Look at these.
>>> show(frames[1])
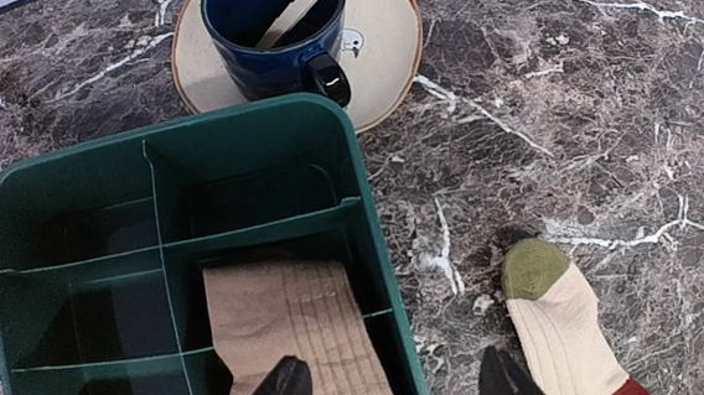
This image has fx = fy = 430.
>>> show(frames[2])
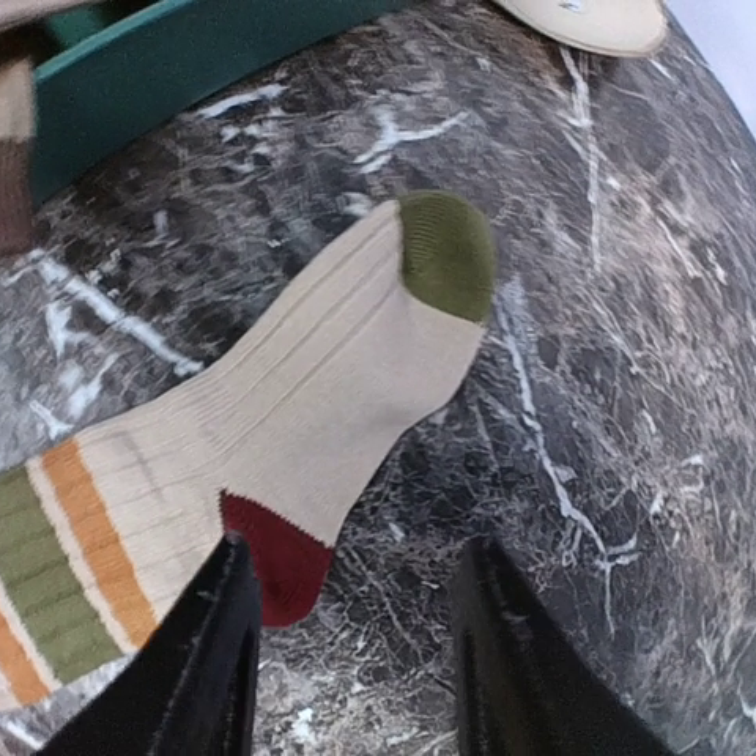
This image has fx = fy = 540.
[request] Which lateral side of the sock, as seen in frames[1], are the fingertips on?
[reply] Left.
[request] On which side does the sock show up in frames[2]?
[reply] Left.
